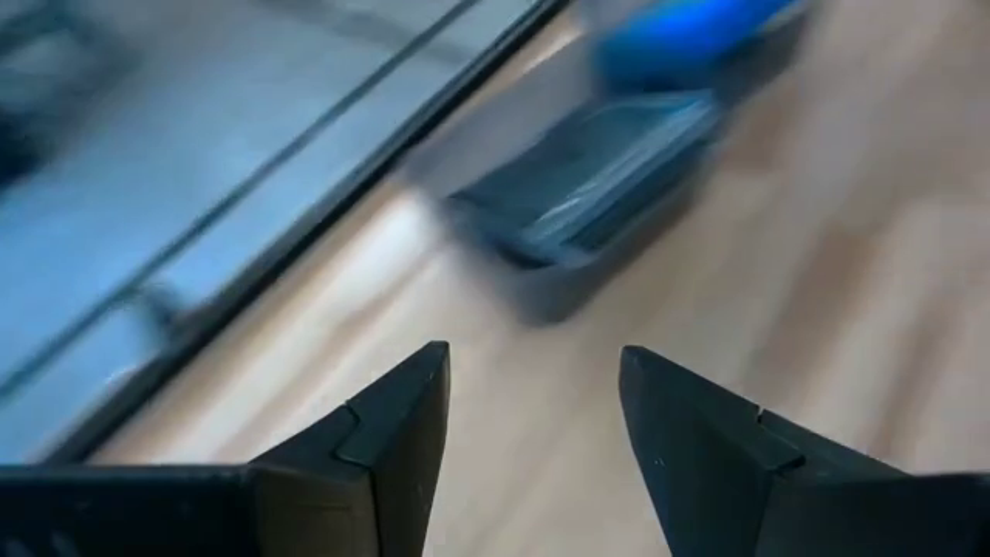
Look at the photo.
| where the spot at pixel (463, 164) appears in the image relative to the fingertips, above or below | above |
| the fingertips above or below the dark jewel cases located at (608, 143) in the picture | below |
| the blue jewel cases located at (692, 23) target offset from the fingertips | right by 0.134 m, up by 0.112 m, forward by 0.323 m |
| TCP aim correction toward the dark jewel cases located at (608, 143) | right by 0.062 m, up by 0.030 m |
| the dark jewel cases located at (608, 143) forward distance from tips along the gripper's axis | 0.248 m |
